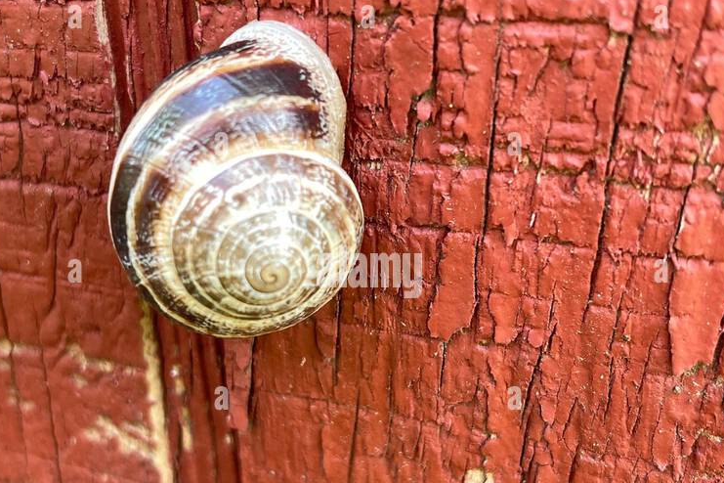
Let me know the depth of the snail shell. [centimetres] Round it. Tell me briefly.
The snail shell sits 8 centimetres from the camera.
What's the spatial distance between the spot at pixel (518,299) and the snail shell at pixel (238,186), in centimetres? Round it. Answer in a sentence.
The spot at pixel (518,299) and the snail shell at pixel (238,186) sit about 3 centimetres from each other.
What's the distance to the spot at pixel (518,299) from the camera position, in centimetres? Round it. Answer in a sentence.
The camera's distance to the spot at pixel (518,299) comes out to 10 centimetres.
What's the straight distance from the spot at pixel (660,346) over to the spot at pixel (572,304), in centimetres? Round it. Answer in a sentence.
The actual distance between the spot at pixel (660,346) and the spot at pixel (572,304) is close to 1 centimetre.
Give the depth of the spot at pixel (391,296) relative to the camera. [centimetres] Round it. Answer in a sentence.
In camera coordinates, the spot at pixel (391,296) has a depth of 10 centimetres.
i need the depth for the spot at pixel (660,346)
[centimetres] Round it. Answer in a sentence.
The spot at pixel (660,346) lies at roughly 9 centimetres from the camera.
